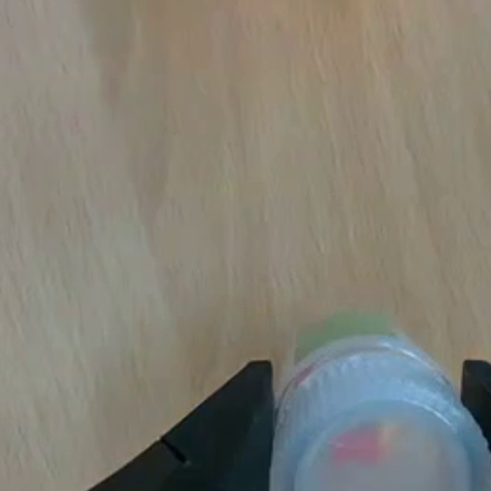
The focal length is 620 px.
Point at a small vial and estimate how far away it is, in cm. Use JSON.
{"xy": [380, 476], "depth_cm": 8.2}
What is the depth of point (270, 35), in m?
0.143
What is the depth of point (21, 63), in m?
0.142
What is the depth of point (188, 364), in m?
0.142
